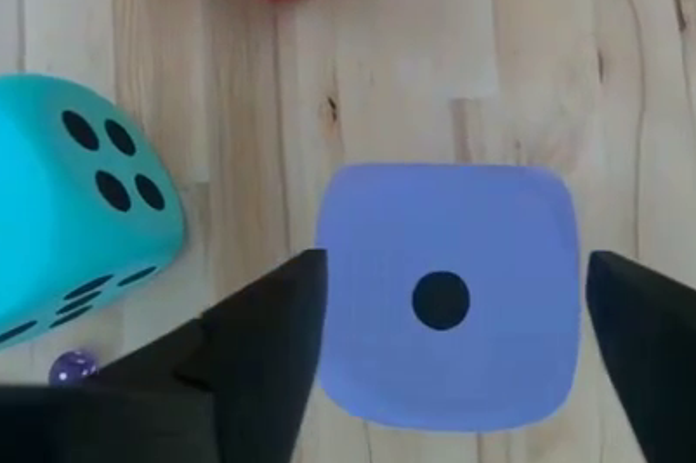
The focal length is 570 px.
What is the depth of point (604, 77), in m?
0.246
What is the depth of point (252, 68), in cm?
25.8
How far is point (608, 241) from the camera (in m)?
0.242
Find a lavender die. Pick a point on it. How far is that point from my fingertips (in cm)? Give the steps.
Where the fingertips would meet: at (461, 271), depth ≈ 10.9 cm
Lavender die: at (446, 293), depth ≈ 16.2 cm
Ahead = object depth − fingertip depth = 16.2 − 10.9 = 5.3 cm
Right of the fingertips ≈ 0.1 cm
Down from the fingertips ≈ 1.5 cm
Distance = √(ahead² + right² + down²) = √(5.3² + 0.1² + 1.5²) = 5.5 cm
